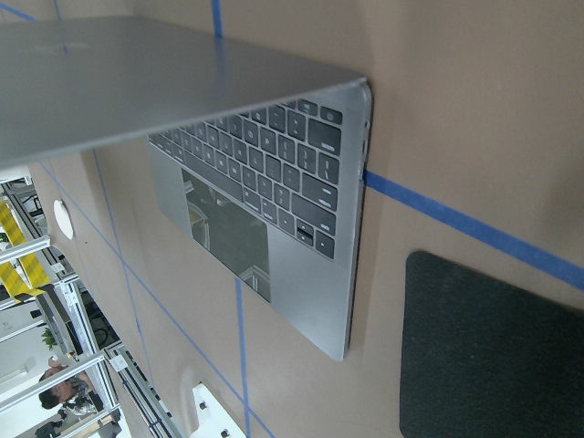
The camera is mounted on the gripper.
**Question:** what is distance between the spot at pixel [450, 356] and the spot at pixel [79, 255]
[cm] A rough figure will do.
**Answer:** Roughly 113 cm

**Question:** Find the distance between the spot at pixel [332, 54] and the spot at pixel [224, 341]. [cm] A rough figure will do.
**Answer:** Roughly 40 cm

**Question:** Quick one: depth of the spot at pixel [332, 54]? [cm] A rough figure will do.
**Answer:** Roughly 23 cm

**Question:** By what amount is the spot at pixel [79, 255] deeper than the spot at pixel [224, 341]? [cm] A rough figure will do.
**Answer:** Roughly 63 cm

